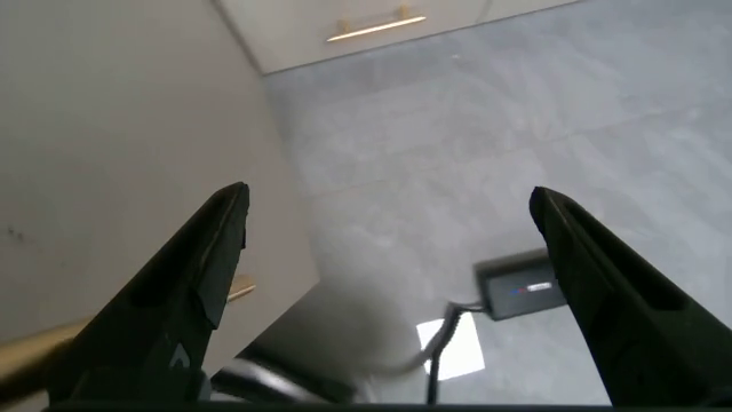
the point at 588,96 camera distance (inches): 30.2
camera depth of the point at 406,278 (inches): 29.4
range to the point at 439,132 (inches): 30.0
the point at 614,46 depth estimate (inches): 30.4
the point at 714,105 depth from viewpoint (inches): 29.4
